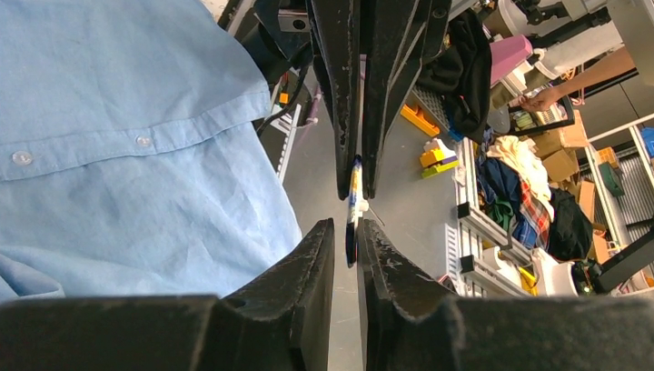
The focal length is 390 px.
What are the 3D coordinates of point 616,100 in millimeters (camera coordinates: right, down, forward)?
(2844, -835, 3613)

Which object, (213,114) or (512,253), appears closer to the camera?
(213,114)

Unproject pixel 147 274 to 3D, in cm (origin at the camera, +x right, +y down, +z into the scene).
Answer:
(-14.0, 6.9, 31.6)

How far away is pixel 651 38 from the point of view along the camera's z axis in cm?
62.5

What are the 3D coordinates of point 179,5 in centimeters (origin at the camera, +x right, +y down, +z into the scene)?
(-16.9, -20.6, 45.3)

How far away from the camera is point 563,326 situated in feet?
0.100

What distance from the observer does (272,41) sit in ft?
1.474

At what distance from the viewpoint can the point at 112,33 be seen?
38.4 cm

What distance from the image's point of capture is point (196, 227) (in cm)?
36.1

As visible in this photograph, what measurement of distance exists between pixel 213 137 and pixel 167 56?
99 mm

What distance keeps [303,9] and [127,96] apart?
0.266 m

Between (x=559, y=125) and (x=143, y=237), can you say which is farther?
(x=559, y=125)

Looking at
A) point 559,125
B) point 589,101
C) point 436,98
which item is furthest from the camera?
point 589,101

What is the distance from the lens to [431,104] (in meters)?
0.758

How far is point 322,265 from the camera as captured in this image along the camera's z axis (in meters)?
0.098

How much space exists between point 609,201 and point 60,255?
4.120 m

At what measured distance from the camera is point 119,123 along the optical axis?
1.205ft

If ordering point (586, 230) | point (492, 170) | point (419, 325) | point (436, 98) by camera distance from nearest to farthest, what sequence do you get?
point (419, 325)
point (436, 98)
point (492, 170)
point (586, 230)

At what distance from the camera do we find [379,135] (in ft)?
0.455

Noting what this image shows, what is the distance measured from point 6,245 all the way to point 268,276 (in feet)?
0.916

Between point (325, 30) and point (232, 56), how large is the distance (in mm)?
357

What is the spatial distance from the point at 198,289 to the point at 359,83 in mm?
274

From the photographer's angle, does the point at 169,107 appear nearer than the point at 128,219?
No
